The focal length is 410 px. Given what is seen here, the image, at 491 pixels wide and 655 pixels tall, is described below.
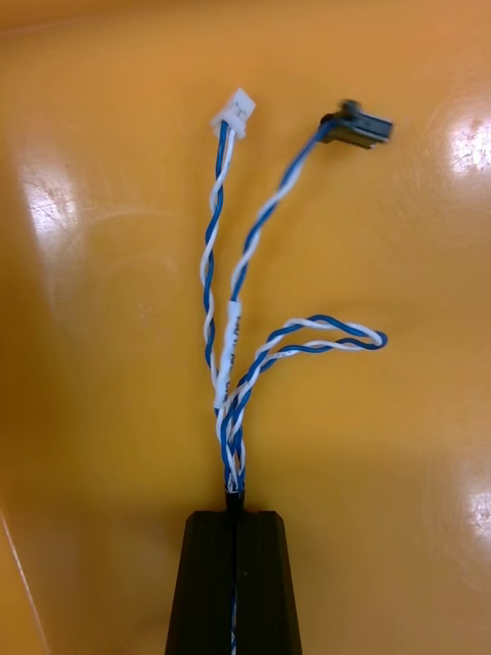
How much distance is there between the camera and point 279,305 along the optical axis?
0.286ft

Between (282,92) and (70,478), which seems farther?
(70,478)

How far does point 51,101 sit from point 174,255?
38 mm

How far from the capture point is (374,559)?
0.10 meters

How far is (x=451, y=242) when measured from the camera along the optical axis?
82 mm

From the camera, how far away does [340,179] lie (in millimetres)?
81

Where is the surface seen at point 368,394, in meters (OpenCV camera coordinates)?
(0.030, 0.015, 0.090)

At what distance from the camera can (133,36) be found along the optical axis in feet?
0.25

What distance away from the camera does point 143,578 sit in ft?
0.34

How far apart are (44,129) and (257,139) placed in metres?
0.04

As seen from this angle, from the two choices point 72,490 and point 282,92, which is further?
point 72,490

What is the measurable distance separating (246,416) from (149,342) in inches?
1.08

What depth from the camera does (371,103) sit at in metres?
0.08

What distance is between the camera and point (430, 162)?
3.13 inches

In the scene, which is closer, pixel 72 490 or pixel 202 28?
pixel 202 28

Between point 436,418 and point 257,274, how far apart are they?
5.2cm

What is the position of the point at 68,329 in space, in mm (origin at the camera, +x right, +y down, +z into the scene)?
(-37, 0, 89)

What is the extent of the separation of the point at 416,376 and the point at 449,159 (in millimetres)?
45

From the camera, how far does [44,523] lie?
0.10 m

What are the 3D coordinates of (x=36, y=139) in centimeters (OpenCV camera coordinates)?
(-4.0, -3.8, 8.0)

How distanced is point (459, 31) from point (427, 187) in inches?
1.09
